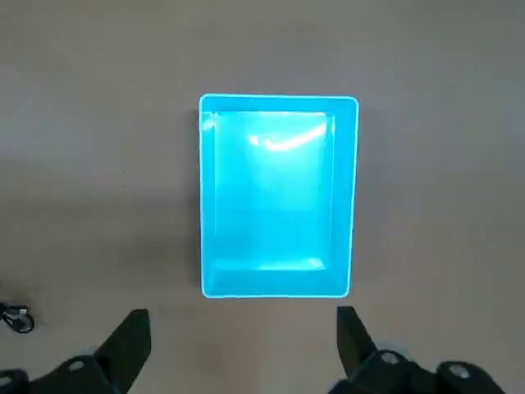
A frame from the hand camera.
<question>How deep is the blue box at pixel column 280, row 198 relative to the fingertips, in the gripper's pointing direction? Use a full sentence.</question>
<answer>Ignoring sideways offset, the blue box at pixel column 280, row 198 is ahead of the fingertips along the approach axis by 43.9 centimetres.</answer>
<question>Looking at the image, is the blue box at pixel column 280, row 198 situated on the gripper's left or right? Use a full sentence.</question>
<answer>Measured against the claw, the blue box at pixel column 280, row 198 lies right.</answer>
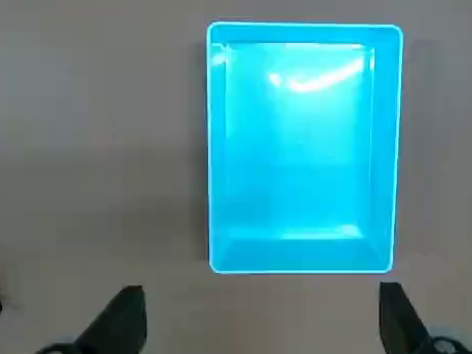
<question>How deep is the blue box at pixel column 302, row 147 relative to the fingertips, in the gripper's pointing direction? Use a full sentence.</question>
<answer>Ignoring sideways offset, the blue box at pixel column 302, row 147 is ahead of the fingertips along the approach axis by 44.7 centimetres.</answer>
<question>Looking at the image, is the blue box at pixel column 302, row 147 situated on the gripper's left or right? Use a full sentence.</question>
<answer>Measured against the claw, the blue box at pixel column 302, row 147 lies right.</answer>
